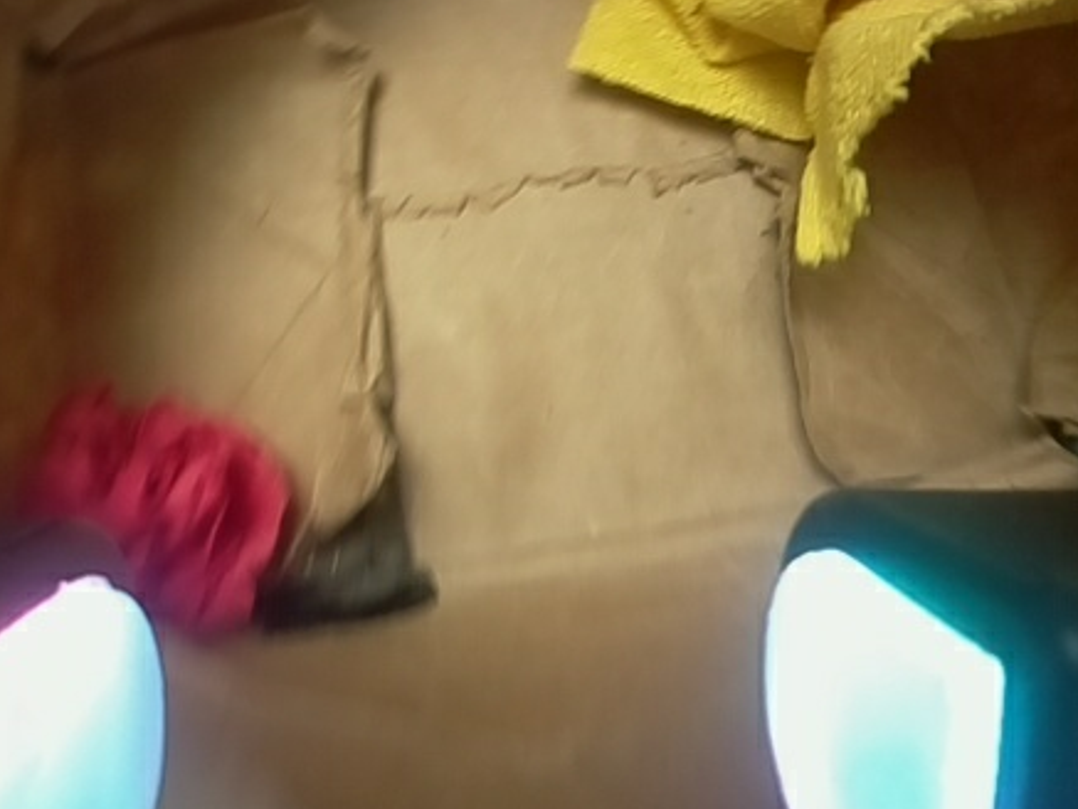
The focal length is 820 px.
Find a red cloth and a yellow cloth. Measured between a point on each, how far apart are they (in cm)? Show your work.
Red cloth: at (178, 484), depth ≈ 17.9 cm
Yellow cloth: at (788, 28), depth ≈ 18.2 cm
Gap in the image plane ≈ 17.2 cm
Depth gap = 18.2 − 17.9 = 0.3 cm
Total distance = √(gap in the image plane² + depth gap²) = √(17.2² + 0.3²) = 17.2 cm
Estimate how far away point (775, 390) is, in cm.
20.5
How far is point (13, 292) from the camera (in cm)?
21.3
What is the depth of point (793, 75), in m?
0.21
